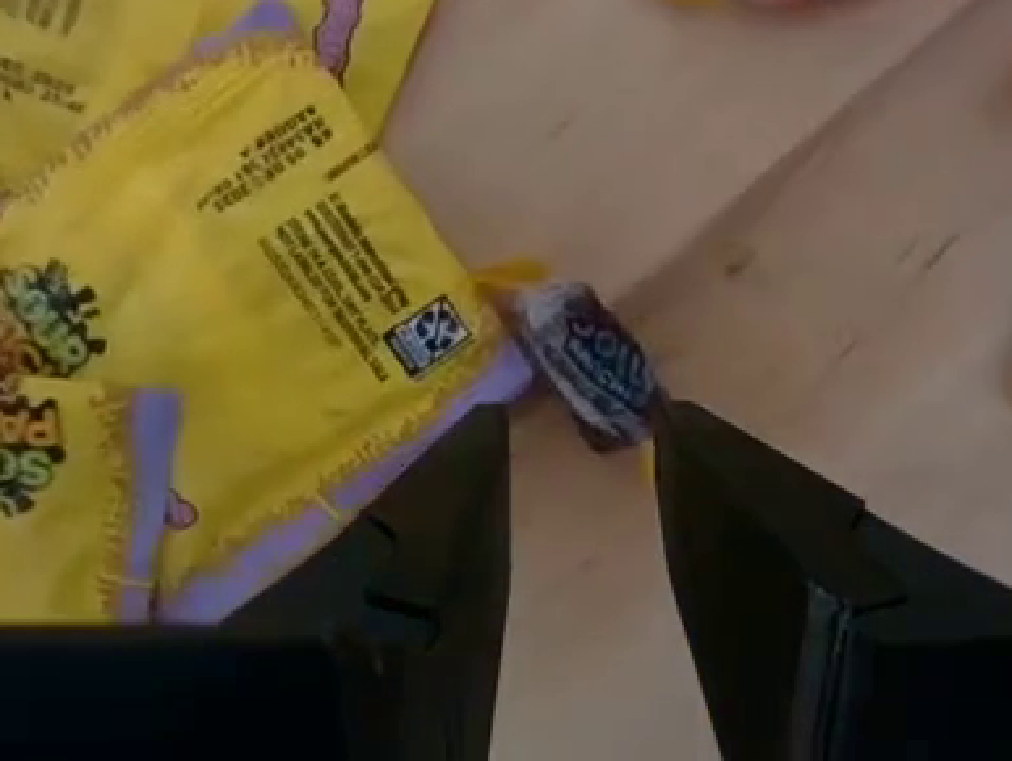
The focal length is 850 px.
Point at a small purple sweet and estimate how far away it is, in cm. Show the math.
Location: (588, 358)
Endpoints: (540, 288), (644, 437)
Apparent span = √((644 − 540)² + (437 − 288)²) = 182 px
True span ≈ 3.0 cm
Depth = focal length × true span ÷ apparent span = 850 × 3.0 ÷ 182 = 14.0 cm
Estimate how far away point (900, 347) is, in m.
0.15
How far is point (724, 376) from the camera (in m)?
0.15
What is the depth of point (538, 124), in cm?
14.9
